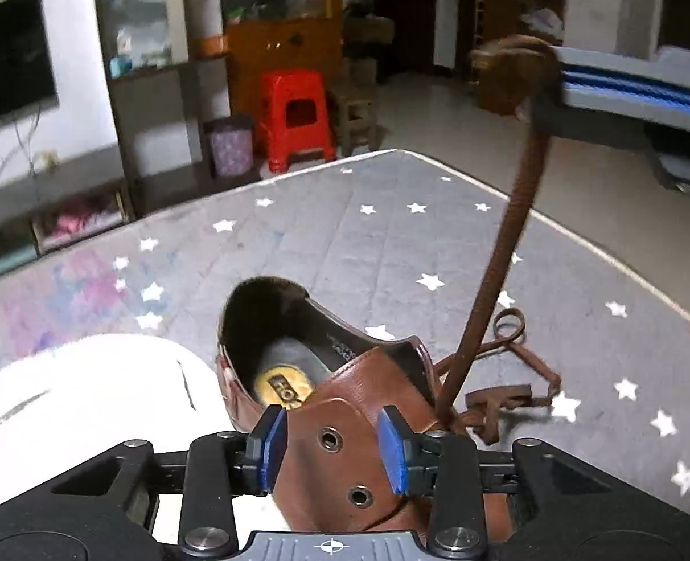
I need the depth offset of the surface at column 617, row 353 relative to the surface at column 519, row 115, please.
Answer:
-3126 mm.
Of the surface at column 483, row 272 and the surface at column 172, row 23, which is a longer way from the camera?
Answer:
The surface at column 172, row 23.
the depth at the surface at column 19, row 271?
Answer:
405 mm.
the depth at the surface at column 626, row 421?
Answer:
254 mm.
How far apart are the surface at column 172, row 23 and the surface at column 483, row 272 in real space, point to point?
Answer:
1771 mm.
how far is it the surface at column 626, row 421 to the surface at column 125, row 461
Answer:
319 mm.
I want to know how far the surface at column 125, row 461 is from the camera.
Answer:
79 mm.
